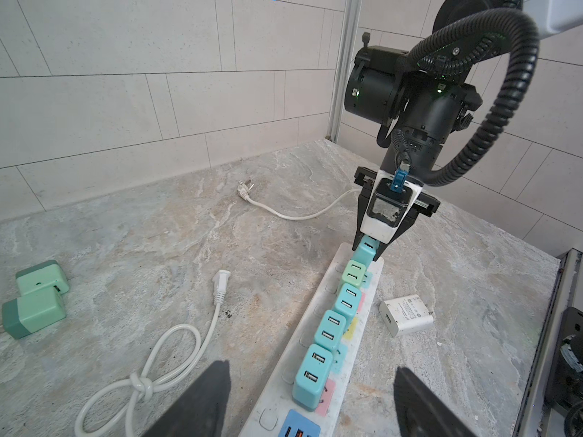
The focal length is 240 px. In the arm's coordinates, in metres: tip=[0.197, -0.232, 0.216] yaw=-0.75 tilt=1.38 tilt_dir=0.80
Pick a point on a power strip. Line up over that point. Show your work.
Power strip: at (266, 421)
Where the gripper would land: below the picture
Gap right in the picture ≈ -0.026 m
Gap up in the picture ≈ 0.039 m
Picture right, in the arm's axes = (cos(yaw), sin(yaw)) = (cos(-0.75), sin(-0.75)) = (0.732, -0.682)
Picture up, in the arm's axes = (-sin(yaw), cos(yaw)) = (0.682, 0.732)
Move = gap right * picture right + gap up * picture up = -0.026 * (0.732, -0.682) + 0.039 * (0.682, 0.732) = (0.008, 0.046) m
Target = tip + move = (0.197, -0.232) + (0.008, 0.046) = (0.205, -0.186) m
Distance to move = sqrt(0.008^2 + 0.046^2) = 0.047 m
Lined up to begin with (within 0.02 m)? 0.047 >= 0.02, so no
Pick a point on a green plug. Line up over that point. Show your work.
Green plug: at (35, 310)
Where the gripper would land: below the picture
Gap right in the picture ≈ -0.306 m
Gap up in the picture ≈ 0.125 m
Picture right, in the arm's axes = (cos(yaw), sin(yaw)) = (cos(-0.75), sin(-0.75)) = (0.732, -0.682)
Picture up, in the arm's axes = (-sin(yaw), cos(yaw)) = (0.682, 0.732)
Move = gap right * picture right + gap up * picture up = -0.306 * (0.732, -0.682) + 0.125 * (0.682, 0.732) = (-0.139, 0.300) m
Target = tip + move = (0.197, -0.232) + (-0.139, 0.300) = (0.058, 0.068) m
Distance to move = sqrt((-0.139)^2 + 0.300^2) = 0.331 m
Lined up to begin with (within 0.02 m)? 0.331 >= 0.02, so no
